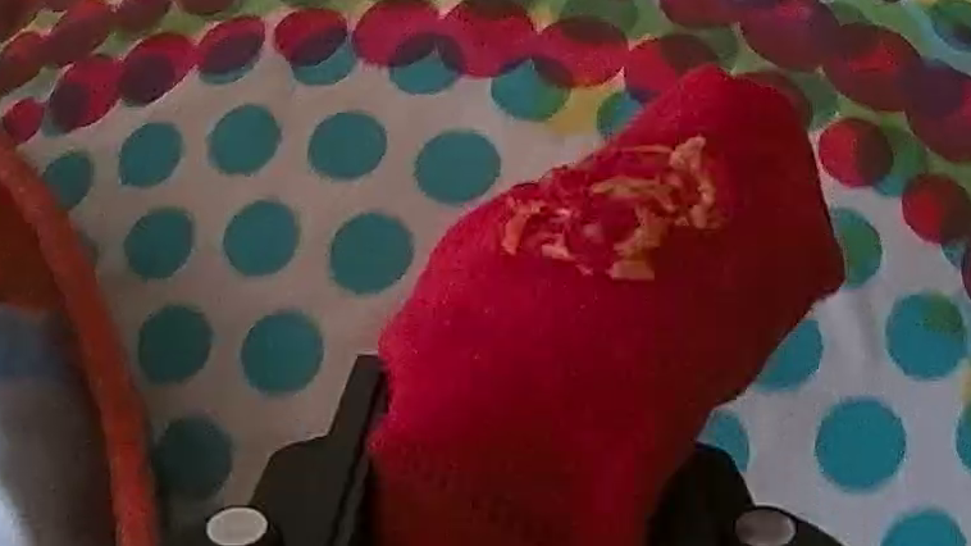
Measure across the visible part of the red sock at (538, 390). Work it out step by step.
Real size ~ 3.8 cm
Edge pixels: (388, 324), (685, 456)
Size in the image = sqrt((685 - 388)**2 + (456 - 324)**2) = 325 px
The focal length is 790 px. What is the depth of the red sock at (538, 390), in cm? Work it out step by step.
Depth = focal length * real size / size in the image = 790 * 3.8 / 325 = 9.2 cm
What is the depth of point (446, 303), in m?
0.089
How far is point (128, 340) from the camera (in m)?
0.205
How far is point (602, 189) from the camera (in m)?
0.088
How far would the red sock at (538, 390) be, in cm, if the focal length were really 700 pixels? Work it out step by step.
Depth = focal length * real size / size in the image = 700 * 3.8 / 325 = 8.2 cm
